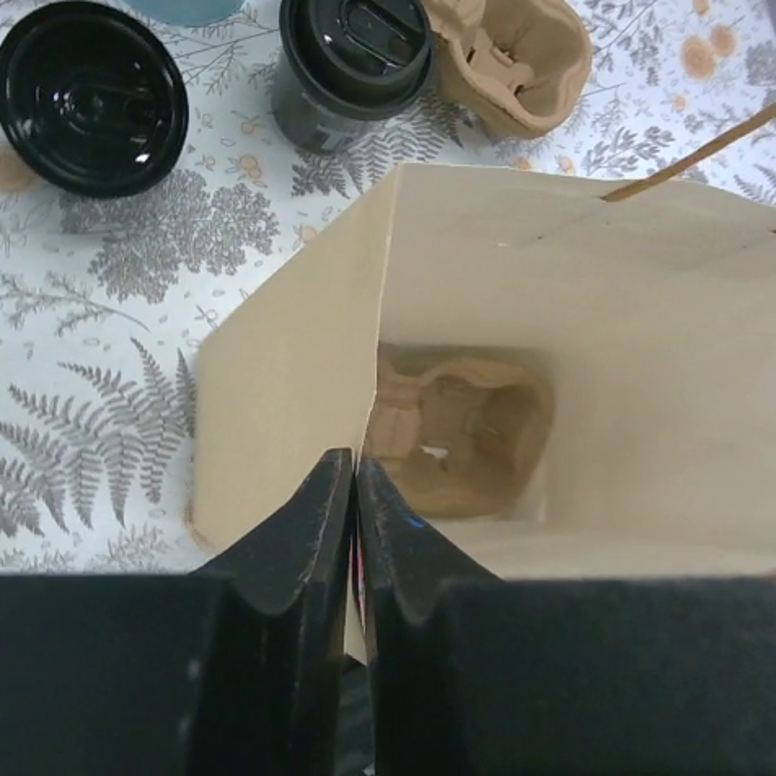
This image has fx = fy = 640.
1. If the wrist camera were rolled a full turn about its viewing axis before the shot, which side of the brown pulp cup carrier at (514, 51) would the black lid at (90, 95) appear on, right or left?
Left.
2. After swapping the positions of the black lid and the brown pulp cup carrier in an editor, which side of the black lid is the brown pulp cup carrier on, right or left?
Left.
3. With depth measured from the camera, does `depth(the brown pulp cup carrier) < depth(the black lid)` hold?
No.
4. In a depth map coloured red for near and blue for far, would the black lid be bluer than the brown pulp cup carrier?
No.
